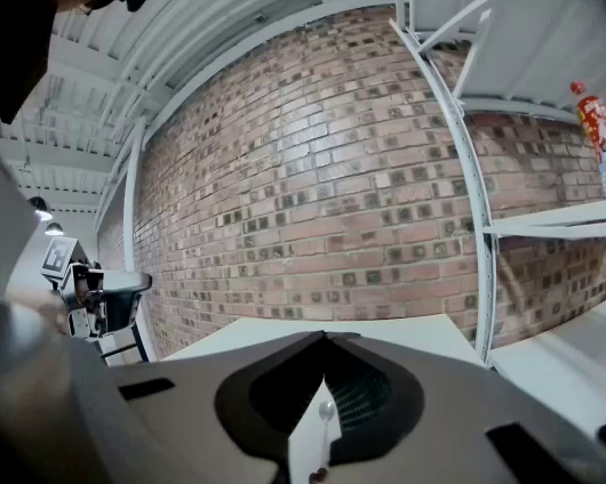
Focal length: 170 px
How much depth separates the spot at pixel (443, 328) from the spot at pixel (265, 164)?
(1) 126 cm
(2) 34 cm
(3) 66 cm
2
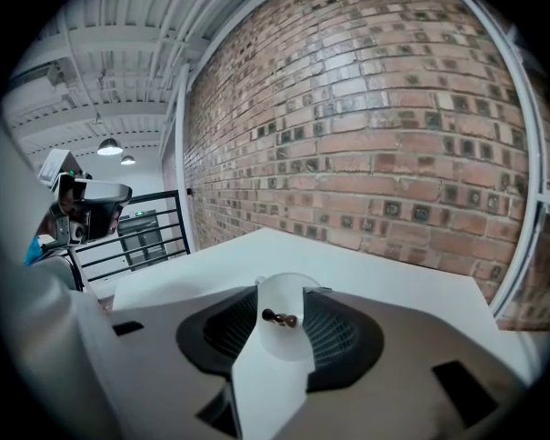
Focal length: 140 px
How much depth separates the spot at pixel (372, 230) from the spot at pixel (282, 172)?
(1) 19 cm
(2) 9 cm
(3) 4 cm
1
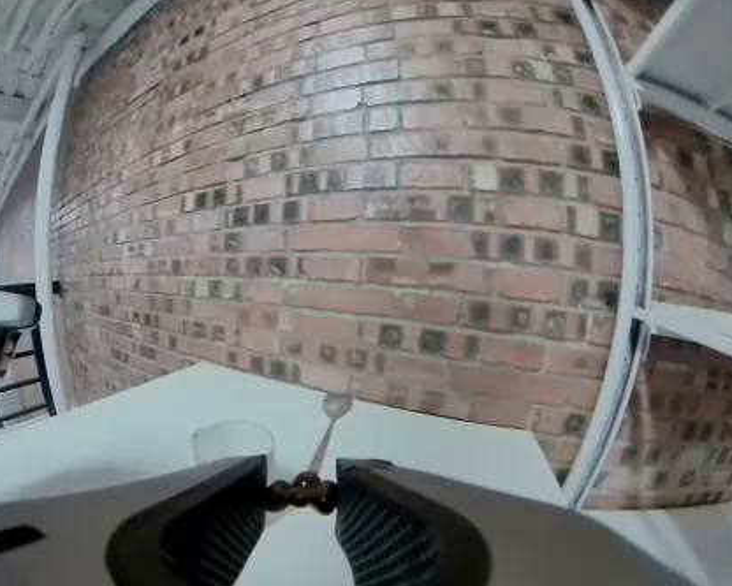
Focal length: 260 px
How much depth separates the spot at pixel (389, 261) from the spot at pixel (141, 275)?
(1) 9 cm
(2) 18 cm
2
